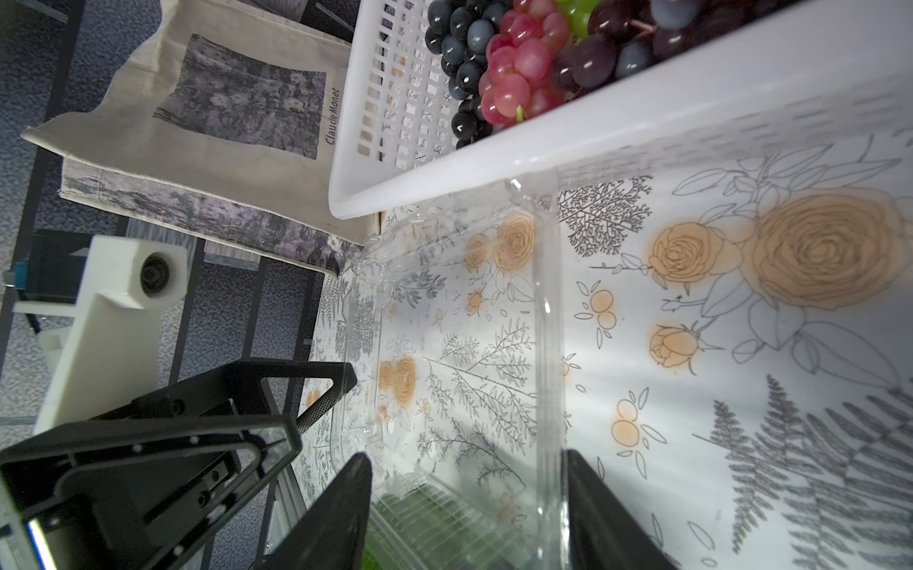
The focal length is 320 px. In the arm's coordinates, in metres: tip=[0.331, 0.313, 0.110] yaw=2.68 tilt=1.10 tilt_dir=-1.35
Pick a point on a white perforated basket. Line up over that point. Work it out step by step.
White perforated basket: pixel (806, 78)
Spot straight below the gripper: (620, 442)
Offset right in the image ~ 0.085 m
Offset up in the image ~ 0.061 m
Image right, in the arm's axes = (cos(yaw), sin(yaw)) = (cos(2.68), sin(2.68)) = (-0.895, 0.445)
Image up, in the arm's axes = (-sin(yaw), cos(yaw)) = (-0.445, -0.895)
Move = offset right * image right + offset up * image up = 0.085 * (-0.895, 0.445) + 0.061 * (-0.445, -0.895) = (-0.103, -0.017) m
New position = tip + move = (0.331, 0.313) + (-0.103, -0.017) = (0.228, 0.296) m
Distance to move = sqrt((-0.103)**2 + (-0.017)**2) = 0.104 m
Lined up before moving (within 0.02 m)? 0.104 >= 0.02, so no
